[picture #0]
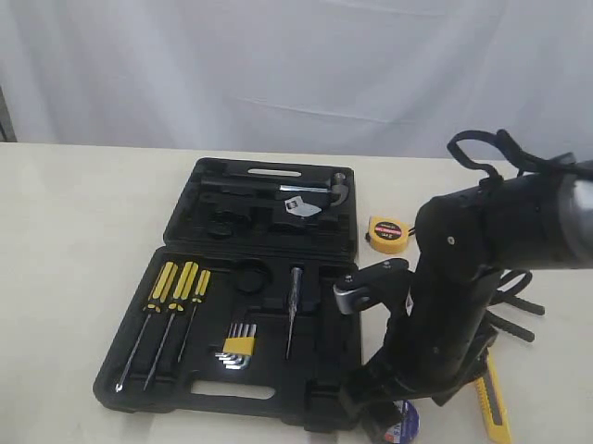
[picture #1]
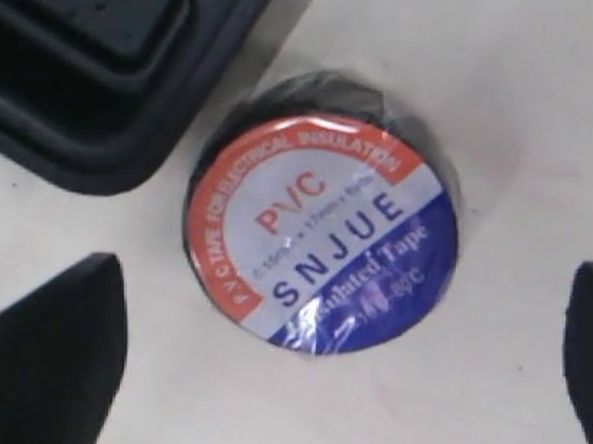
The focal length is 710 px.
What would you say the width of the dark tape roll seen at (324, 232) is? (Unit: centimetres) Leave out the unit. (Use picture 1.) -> 5.2
